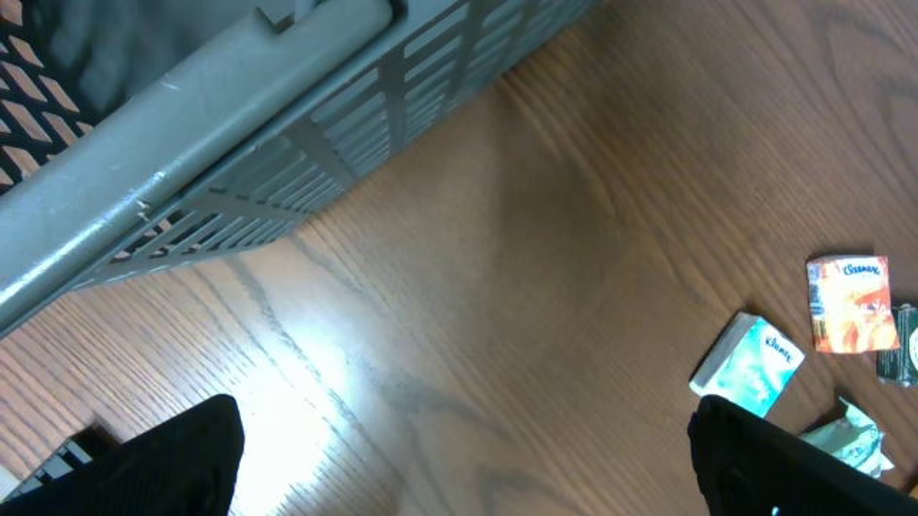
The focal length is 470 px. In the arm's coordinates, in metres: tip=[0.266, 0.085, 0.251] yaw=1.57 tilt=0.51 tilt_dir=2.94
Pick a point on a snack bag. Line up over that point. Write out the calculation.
Snack bag: at (849, 278)
Going straight down, the gripper lands at: (422, 317)
Gap right in the image ≈ 0.325 m
Gap up in the image ≈ 0.034 m
Image right, in the arm's axes = (cos(yaw), sin(yaw)) = (cos(1.57), sin(1.57)) = (0.001, 1.000)
Image up, in the arm's axes = (-sin(yaw), cos(yaw)) = (-1.000, 0.001)
Move = gap right × image right + gap up × image up = 0.325 × (0.001, 1.000) + 0.034 × (-1.000, 0.001) = (-0.034, 0.325) m
Target = tip + move = (0.266, 0.085) + (-0.034, 0.325) = (0.232, 0.410) m
Length of the move = √((-0.034)² + 0.325²) = 0.327 m
Lined up to begin with (within 0.02 m)? 0.327 ≥ 0.02, so no
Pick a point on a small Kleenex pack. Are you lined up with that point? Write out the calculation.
Small Kleenex pack: at (750, 364)
Going straight down, the gripper lands at: (422, 317)
Gap right in the image ≈ 0.245 m
Gap up in the image ≈ -0.032 m
Image right, in the arm's axes = (cos(yaw), sin(yaw)) = (cos(1.57), sin(1.57)) = (0.001, 1.000)
Image up, in the arm's axes = (-sin(yaw), cos(yaw)) = (-1.000, 0.001)
Move = gap right × image right + gap up × image up = 0.245 × (0.001, 1.000) + (-0.032) × (-1.000, 0.001) = (0.032, 0.245) m
Target = tip + move = (0.266, 0.085) + (0.032, 0.245) = (0.298, 0.330) m
Length of the move = √(0.032² + 0.245²) = 0.247 m
Lined up (within 0.02 m)? 0.247 ≥ 0.02, so no
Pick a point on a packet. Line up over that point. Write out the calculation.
Packet: at (849, 437)
Going straight down, the gripper lands at: (422, 317)
Gap right in the image ≈ 0.329 m
Gap up in the image ≈ -0.089 m
Image right, in the arm's axes = (cos(yaw), sin(yaw)) = (cos(1.57), sin(1.57)) = (0.001, 1.000)
Image up, in the arm's axes = (-sin(yaw), cos(yaw)) = (-1.000, 0.001)
Move = gap right × image right + gap up × image up = 0.329 × (0.001, 1.000) + (-0.089) × (-1.000, 0.001) = (0.089, 0.329) m
Target = tip + move = (0.266, 0.085) + (0.089, 0.329) = (0.355, 0.414) m
Length of the move = √(0.089² + 0.329²) = 0.341 m
Lined up to begin with (within 0.02 m)? 0.341 ≥ 0.02, so no
